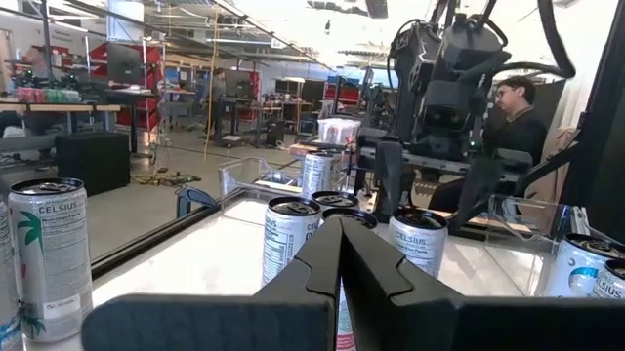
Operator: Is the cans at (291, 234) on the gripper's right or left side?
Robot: left
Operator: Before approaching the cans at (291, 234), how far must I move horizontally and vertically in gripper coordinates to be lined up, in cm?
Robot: 3.3 cm to the left, 10.1 cm down
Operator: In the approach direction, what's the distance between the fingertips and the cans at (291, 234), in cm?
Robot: ~17.4 cm
